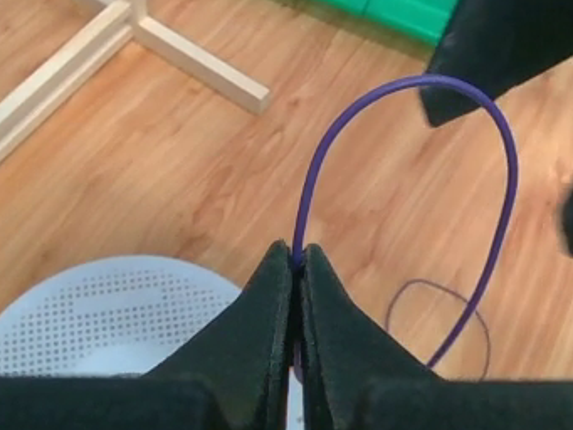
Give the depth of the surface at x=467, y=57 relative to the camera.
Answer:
approximately 0.175 m
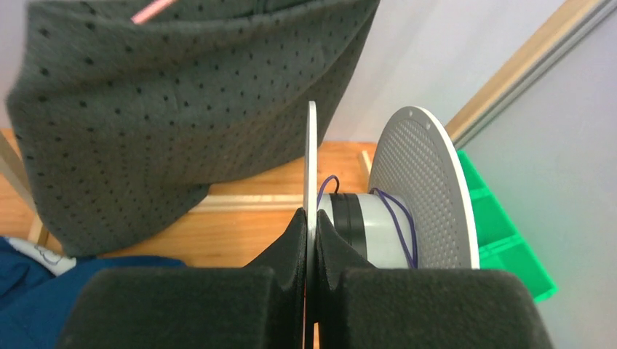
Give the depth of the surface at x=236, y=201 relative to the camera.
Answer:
approximately 0.554 m
